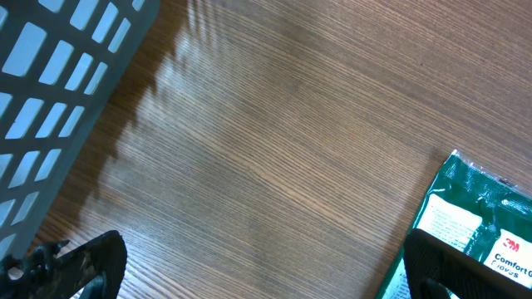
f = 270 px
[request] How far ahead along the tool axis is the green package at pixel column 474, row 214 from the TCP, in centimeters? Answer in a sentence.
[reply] The remaining forward travel before the fingers are even with the green package at pixel column 474, row 214 is 13.0 centimeters.
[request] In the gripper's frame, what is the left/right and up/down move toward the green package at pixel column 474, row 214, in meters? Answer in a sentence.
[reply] The alignment correction needed for the green package at pixel column 474, row 214 in the end effector's frame is 0.197 meters right and 0.093 meters down.
